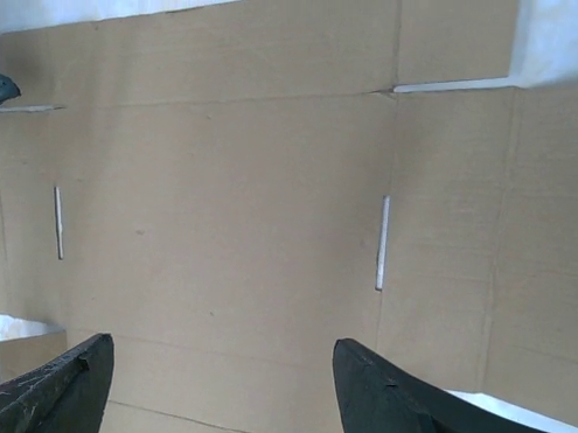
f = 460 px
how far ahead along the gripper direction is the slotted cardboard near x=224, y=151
0.188 metres
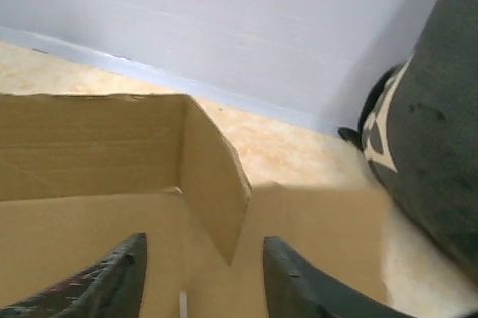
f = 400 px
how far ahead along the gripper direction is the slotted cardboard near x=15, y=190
0.049 metres
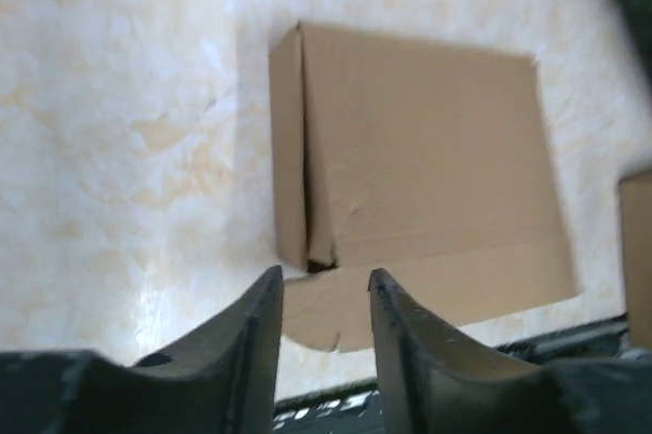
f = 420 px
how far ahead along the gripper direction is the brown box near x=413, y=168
0.166 metres
